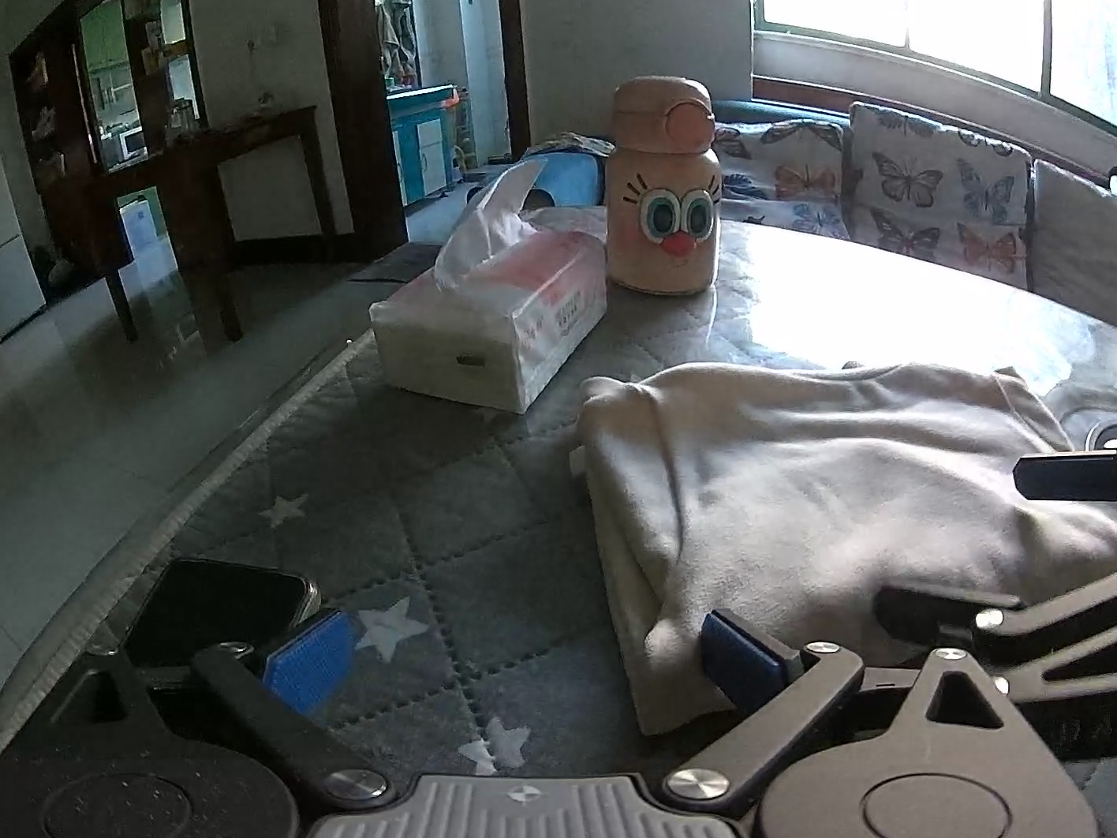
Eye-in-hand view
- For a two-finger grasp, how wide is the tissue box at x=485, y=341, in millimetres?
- Probably around 74 millimetres.
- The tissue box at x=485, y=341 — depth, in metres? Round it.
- 0.27 metres from the camera.
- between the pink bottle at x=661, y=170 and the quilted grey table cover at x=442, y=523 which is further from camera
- That would be the pink bottle.
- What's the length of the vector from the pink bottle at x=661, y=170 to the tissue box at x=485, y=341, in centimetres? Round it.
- Roughly 18 centimetres in a straight line.
